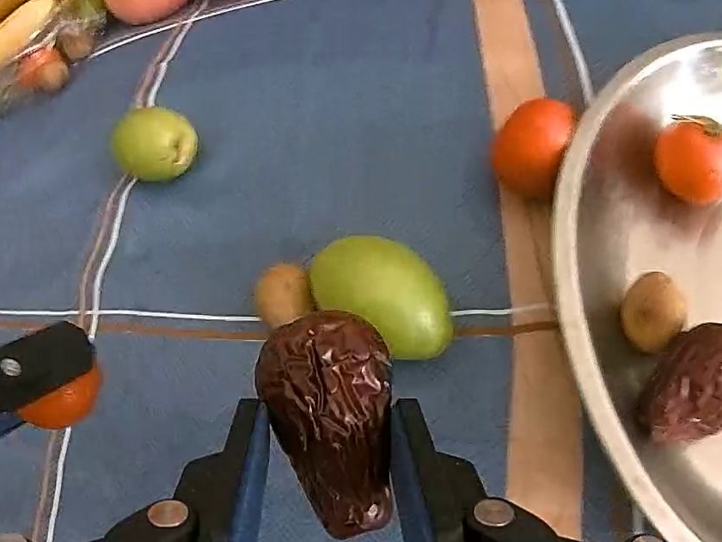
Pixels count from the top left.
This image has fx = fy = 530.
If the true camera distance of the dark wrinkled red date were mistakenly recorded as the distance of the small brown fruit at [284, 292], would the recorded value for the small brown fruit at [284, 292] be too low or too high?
too low
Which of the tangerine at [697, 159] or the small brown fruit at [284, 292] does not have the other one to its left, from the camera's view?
the small brown fruit
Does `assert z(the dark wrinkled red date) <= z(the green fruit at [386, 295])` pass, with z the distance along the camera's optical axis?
yes
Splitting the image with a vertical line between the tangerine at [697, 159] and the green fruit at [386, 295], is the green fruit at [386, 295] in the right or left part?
left
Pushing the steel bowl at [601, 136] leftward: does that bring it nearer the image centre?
yes
